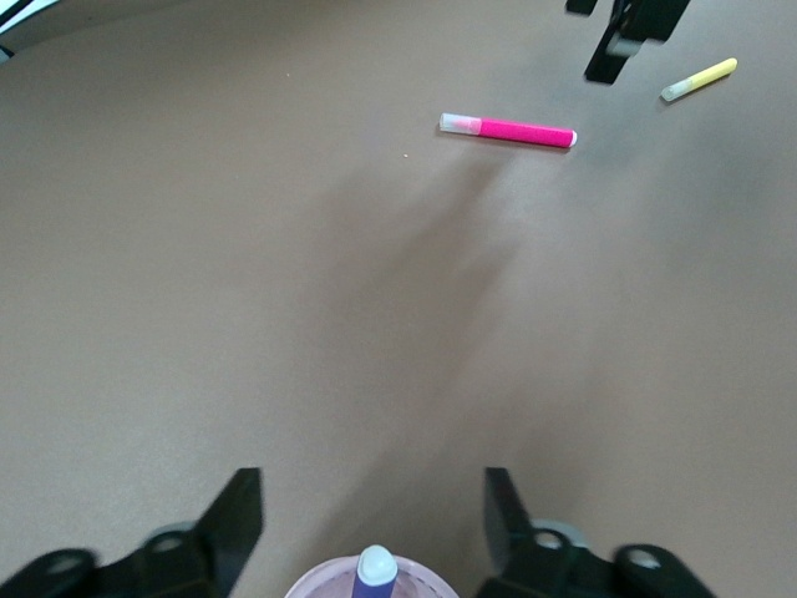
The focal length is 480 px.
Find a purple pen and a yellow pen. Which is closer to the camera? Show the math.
Purple pen: pixel (377, 567), depth: about 18.8 cm
Yellow pen: pixel (726, 67), depth: about 55.1 cm
Compare the depths: 18.8 < 55.1
Closer: purple pen
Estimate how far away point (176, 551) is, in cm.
10.7
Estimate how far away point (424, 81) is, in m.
0.452
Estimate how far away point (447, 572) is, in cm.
27.9
